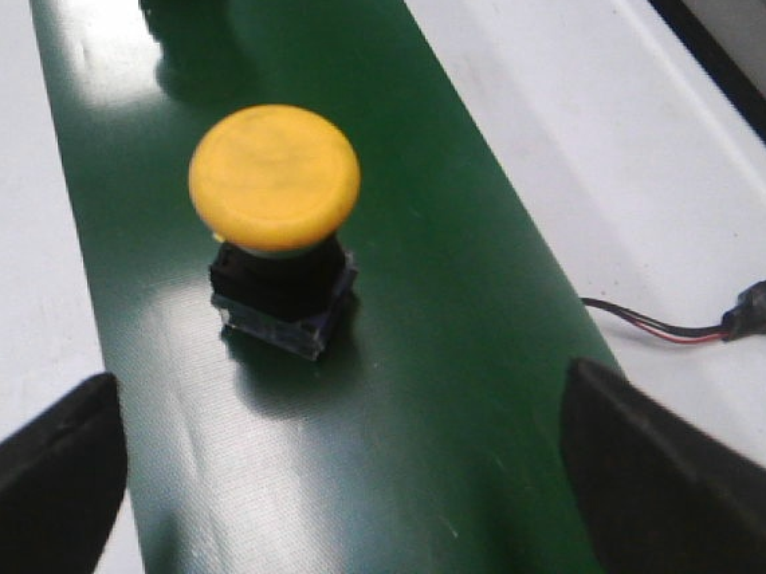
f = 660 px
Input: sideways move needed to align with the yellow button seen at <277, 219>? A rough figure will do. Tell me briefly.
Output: Should be 16 mm to the left.
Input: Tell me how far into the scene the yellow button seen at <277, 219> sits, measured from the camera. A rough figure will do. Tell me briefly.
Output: Estimated at 135 mm.
